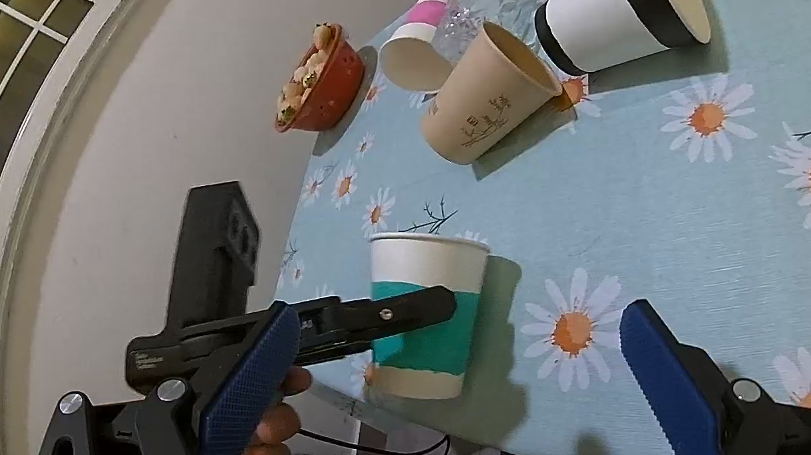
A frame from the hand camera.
Does the beige mug at (500, 82) have a width larger than 4.1 centimetres?
yes
Looking at this photo, is the teal-banded paper cup or the beige mug at (500, 82) farther from where the picture was taken?
beige mug
Let me check the distance from the beige mug at (500, 82) to the teal-banded paper cup at (422, 363). (Unit: cm) Leave out the unit.
16.9
